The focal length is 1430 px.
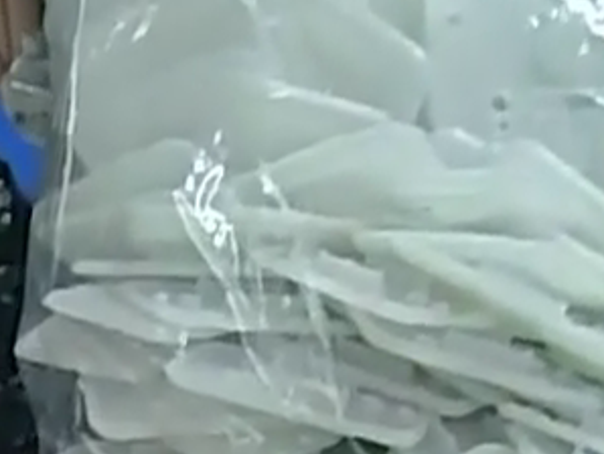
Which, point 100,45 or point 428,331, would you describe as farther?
point 100,45

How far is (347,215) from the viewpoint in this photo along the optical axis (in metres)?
0.393

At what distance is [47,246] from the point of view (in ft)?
1.429

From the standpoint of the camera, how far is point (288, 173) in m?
0.399

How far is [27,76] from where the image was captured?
1.512m

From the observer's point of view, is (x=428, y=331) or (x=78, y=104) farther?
(x=78, y=104)

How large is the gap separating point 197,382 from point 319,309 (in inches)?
1.50

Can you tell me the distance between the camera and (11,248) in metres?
0.649

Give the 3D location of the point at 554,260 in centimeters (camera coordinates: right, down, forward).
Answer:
(6.7, 0.9, 37.9)

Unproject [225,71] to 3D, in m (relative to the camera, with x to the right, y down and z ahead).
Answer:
(-0.022, -0.044, 0.408)

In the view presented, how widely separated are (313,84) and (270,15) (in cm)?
2.5

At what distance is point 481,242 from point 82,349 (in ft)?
0.363

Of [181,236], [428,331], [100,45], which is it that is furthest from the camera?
[100,45]

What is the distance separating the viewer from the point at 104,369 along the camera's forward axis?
386 millimetres

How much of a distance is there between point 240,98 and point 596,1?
0.349 ft

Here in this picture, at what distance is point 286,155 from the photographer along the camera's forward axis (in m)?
0.399

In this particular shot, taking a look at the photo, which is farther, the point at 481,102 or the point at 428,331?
the point at 481,102

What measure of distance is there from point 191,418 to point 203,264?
0.048m

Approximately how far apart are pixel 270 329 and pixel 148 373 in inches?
1.34

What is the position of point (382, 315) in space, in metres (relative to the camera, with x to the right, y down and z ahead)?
(0.020, 0.022, 0.358)

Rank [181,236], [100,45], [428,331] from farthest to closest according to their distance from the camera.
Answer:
[100,45]
[181,236]
[428,331]

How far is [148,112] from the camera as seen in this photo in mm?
409

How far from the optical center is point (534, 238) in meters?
0.383
